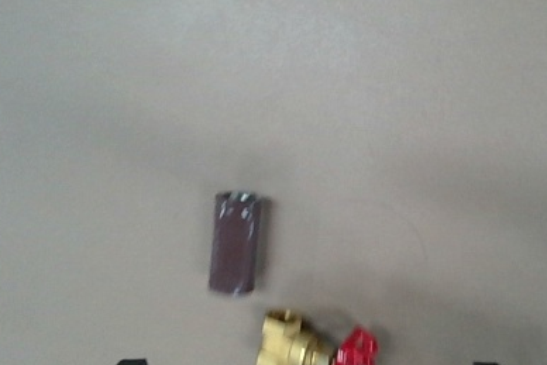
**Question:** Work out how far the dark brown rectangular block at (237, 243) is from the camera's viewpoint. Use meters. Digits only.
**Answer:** 0.339

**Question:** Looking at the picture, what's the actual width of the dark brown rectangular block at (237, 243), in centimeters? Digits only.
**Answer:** 2.8

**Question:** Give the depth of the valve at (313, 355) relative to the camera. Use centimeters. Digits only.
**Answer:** 33.9

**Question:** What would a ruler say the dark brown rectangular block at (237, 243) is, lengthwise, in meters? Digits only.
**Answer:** 0.064

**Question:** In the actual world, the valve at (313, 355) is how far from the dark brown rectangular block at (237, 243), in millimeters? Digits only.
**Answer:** 84

